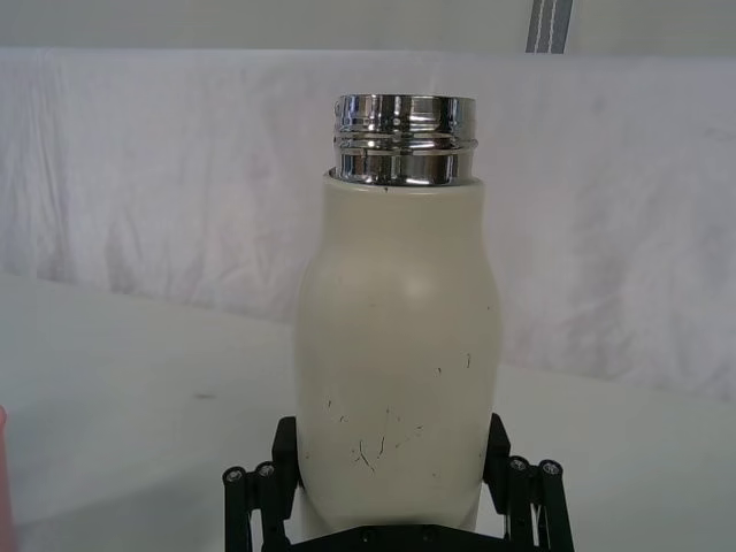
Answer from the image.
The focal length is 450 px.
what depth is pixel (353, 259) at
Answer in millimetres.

It's 124 mm away.

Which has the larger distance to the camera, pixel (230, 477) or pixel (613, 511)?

Pixel (613, 511), by depth.

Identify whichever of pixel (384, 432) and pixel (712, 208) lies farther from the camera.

It would be pixel (712, 208).

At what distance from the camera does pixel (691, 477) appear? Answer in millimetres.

Approximately 321 mm.

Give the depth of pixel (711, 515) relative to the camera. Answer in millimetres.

288 mm from the camera.

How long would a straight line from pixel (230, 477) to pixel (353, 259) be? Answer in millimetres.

Just about 85 mm.

